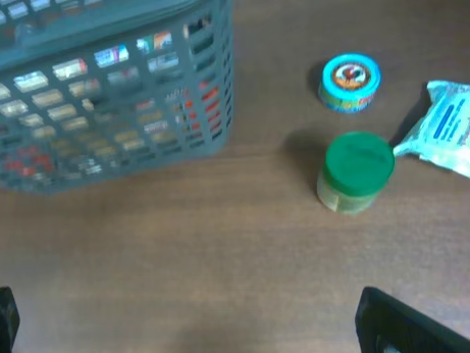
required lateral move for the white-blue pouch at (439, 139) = right
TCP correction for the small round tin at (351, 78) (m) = 0.21 right, then 0.02 up
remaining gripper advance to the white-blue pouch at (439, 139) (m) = 0.30
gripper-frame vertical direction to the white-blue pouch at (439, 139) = down
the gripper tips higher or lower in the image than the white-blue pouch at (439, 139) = lower
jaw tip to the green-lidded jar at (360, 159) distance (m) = 0.31
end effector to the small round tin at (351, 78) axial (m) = 0.39
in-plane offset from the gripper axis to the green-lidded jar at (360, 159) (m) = 0.18 right, then 0.05 down
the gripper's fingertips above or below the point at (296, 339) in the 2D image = above
